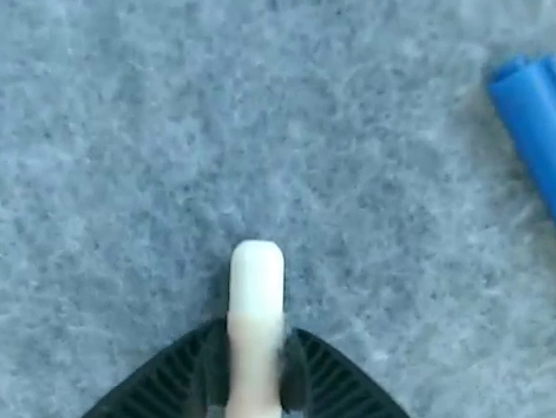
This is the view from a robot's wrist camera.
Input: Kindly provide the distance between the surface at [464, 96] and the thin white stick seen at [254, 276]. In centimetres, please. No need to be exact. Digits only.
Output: 6
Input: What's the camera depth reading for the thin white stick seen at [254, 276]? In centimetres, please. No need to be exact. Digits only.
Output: 11
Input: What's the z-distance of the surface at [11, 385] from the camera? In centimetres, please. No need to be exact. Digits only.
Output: 12
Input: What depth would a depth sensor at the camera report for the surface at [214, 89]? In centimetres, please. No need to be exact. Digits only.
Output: 11
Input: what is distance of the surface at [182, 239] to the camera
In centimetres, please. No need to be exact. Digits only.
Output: 12
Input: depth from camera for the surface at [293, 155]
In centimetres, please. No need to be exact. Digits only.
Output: 12
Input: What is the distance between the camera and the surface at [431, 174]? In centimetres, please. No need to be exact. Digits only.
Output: 12
